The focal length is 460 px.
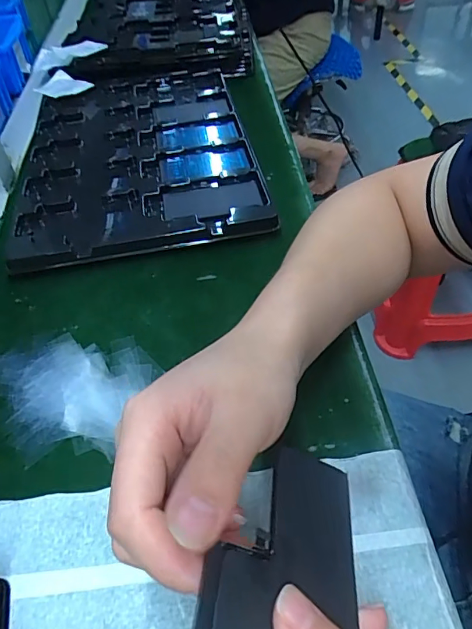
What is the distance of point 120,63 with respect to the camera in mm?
573

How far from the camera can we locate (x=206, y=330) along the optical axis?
0.345 meters

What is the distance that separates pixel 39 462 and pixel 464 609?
379 millimetres

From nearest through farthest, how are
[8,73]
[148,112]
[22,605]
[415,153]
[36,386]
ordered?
[22,605]
[36,386]
[148,112]
[8,73]
[415,153]

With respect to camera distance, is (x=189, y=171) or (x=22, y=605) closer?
(x=22, y=605)

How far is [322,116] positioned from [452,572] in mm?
1541

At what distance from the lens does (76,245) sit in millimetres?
381

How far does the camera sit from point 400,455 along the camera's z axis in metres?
0.267

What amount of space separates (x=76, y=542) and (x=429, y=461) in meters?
0.368

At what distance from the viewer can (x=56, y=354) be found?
1.093 feet

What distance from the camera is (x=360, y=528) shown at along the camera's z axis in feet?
0.804

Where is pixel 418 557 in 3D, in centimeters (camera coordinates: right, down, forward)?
(9.2, 12.3, 23.3)

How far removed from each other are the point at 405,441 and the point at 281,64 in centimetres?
109.3

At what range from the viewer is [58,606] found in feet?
0.766

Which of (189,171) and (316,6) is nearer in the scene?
(189,171)

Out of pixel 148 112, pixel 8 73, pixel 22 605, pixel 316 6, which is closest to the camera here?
pixel 22 605

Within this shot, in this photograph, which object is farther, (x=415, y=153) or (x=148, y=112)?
(x=415, y=153)

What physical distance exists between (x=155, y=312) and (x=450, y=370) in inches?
39.79

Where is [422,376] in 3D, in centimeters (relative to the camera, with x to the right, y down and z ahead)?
(46.8, 15.5, 114.9)

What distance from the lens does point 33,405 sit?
306 mm

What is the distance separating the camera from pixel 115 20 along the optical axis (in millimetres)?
645

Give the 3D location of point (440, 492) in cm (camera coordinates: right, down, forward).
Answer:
(20.5, 17.8, 45.9)

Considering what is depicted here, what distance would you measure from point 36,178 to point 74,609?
0.366 meters
